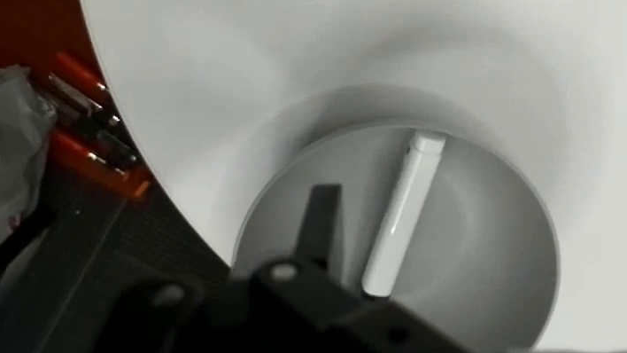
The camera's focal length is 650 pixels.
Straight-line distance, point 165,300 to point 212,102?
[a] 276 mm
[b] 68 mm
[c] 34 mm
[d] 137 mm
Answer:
a
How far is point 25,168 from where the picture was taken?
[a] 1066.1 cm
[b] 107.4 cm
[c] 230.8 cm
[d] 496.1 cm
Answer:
b
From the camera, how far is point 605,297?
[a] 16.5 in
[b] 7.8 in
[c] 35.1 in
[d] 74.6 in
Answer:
a
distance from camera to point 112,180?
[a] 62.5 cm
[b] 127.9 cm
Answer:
b
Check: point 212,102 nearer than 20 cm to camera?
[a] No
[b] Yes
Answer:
a
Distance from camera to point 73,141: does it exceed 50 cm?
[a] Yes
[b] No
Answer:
a
